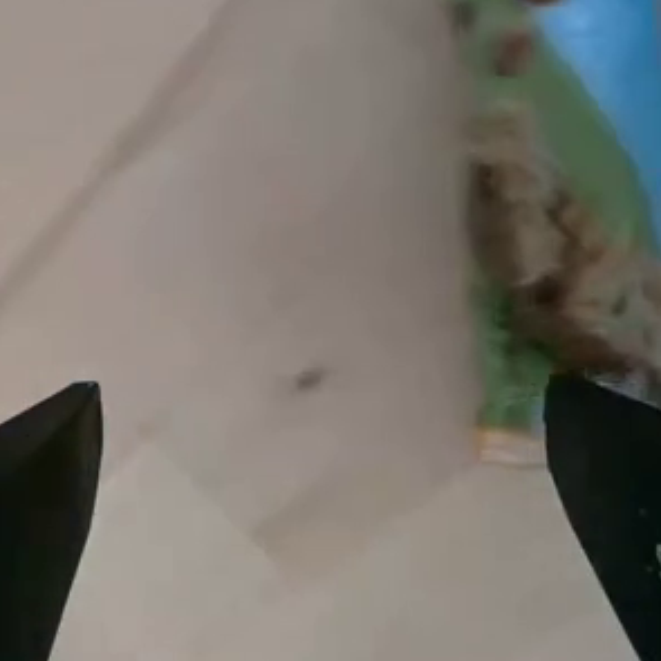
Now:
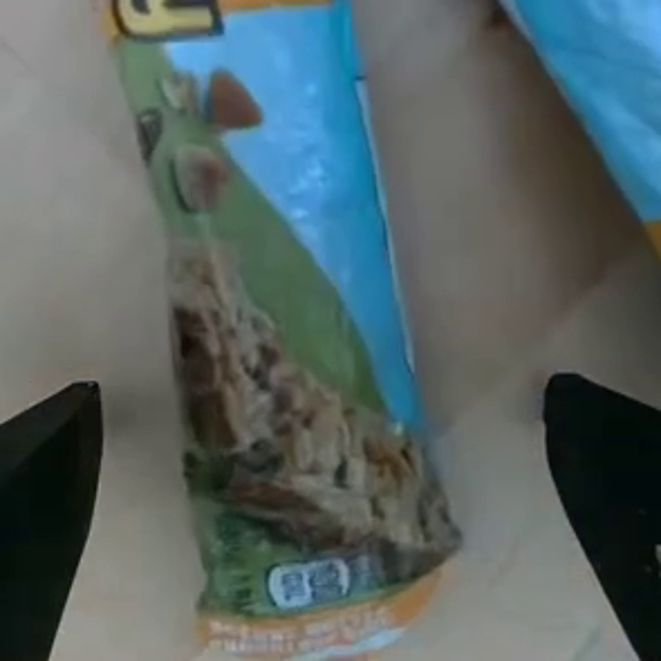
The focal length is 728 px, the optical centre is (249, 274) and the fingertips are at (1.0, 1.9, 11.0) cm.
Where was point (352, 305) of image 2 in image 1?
[639, 159]
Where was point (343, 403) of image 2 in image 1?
[626, 246]
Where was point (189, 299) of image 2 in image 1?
[489, 153]
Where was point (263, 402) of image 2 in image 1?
[554, 240]
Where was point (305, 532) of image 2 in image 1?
[581, 355]
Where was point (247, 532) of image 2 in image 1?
[526, 354]
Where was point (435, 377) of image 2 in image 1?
out of view
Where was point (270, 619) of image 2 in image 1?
[536, 432]
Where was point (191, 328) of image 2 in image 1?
[489, 178]
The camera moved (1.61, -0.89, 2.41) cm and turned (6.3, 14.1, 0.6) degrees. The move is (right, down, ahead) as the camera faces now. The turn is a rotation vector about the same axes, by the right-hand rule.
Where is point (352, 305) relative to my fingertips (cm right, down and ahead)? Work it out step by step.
In image 1: (639, 159)
Lens distortion: small
Without the rotation = (639, 159) rotated by (-6.3, -14.1, -0.6) degrees = (428, 244)
Parallax in x = 428 - 352 = 76 px
Pixels from centre = 428 - 249 = 179 px
Depth = (focal length × move right - pixels from centre × move ahead) / parallax = (728 × 1.61 - 179 × 2.41) / 76 = (1172.08 - 431.39) / 76 = 740.69 / 76 = 9.7 cm
Right of the camera = (x - centre x) × depth / focal length = (352 - 249) × 9.7 / 728 = 1.4 cm
Down from the camera = (y - centre y) × depth / focal length = (305 - 274) × 9.7 / 728 = 0.4 cm
Offset = (right, down, depth) - fingertips = (1.4, 0.4, 9.7) - (1.0, 1.9, 11.0) = (0.4, -1.5, -1.3) cm
Would closing now pinch that exact spot? no
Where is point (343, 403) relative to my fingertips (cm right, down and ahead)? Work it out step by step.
In image 1: (626, 246)
Lens distortion: small
Without the rotation = (626, 246) rotated by (-6.3, -14.1, -0.6) degrees = (421, 323)
Parallax in y = 323 - 403 = -80 px
Pixels from centre = 323 - 274 = 49 px
Depth = (focal length × move down - pixels from centre × move ahead) / parallax = (728 × (-0.89) - 49 × 2.41) / (-80) = (-647.92 - 118.09) / (-80) = -766.01 / (-80) = 9.6 cm
Right of the camera = (x - centre x) × depth / focal length = (343 - 249) × 9.6 / 728 = 1.2 cm
Down from the camera = (y - centre y) × depth / focal length = (403 - 274) × 9.6 / 728 = 1.7 cm
Offset = (right, down, depth) - fingertips = (1.2, 1.7, 9.6) - (1.0, 1.9, 11.0) = (0.2, -0.2, -1.4) cm
Would closing now pinch that exact spot? yes
